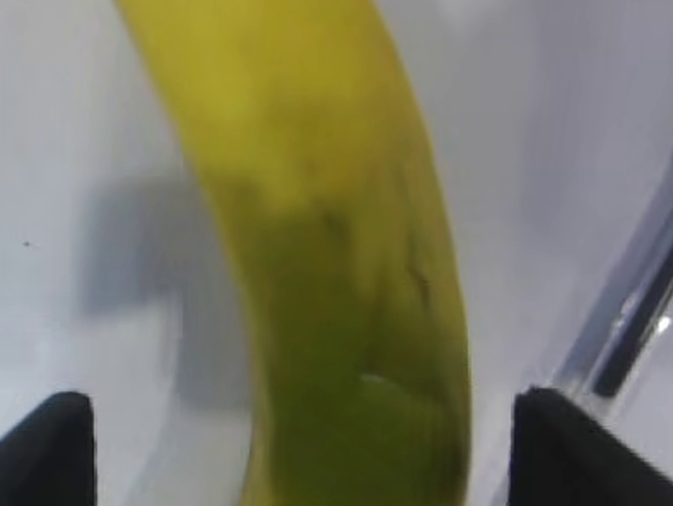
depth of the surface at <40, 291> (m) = 0.144
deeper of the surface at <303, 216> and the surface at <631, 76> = surface at <631, 76>
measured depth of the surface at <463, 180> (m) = 0.153
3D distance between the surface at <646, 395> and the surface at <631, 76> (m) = 0.061
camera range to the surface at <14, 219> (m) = 0.141
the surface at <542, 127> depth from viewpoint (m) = 0.154
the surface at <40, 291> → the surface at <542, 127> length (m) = 0.094
